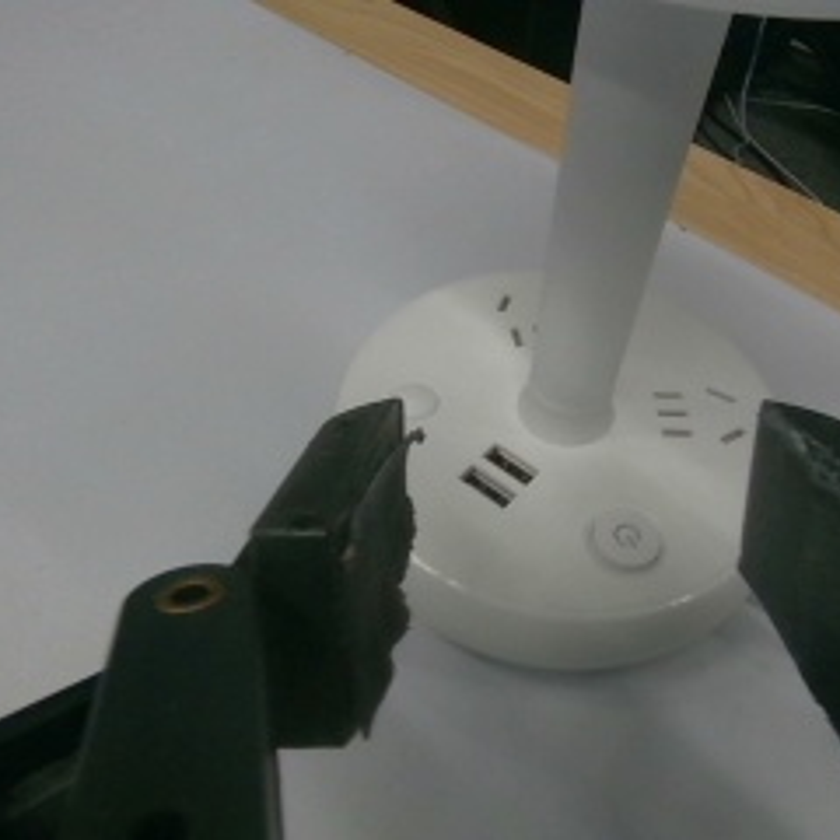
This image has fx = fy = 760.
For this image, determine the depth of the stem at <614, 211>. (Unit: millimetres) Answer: 138 mm
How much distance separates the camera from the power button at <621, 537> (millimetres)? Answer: 169 mm
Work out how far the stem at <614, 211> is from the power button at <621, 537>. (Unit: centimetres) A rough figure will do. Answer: 7 cm
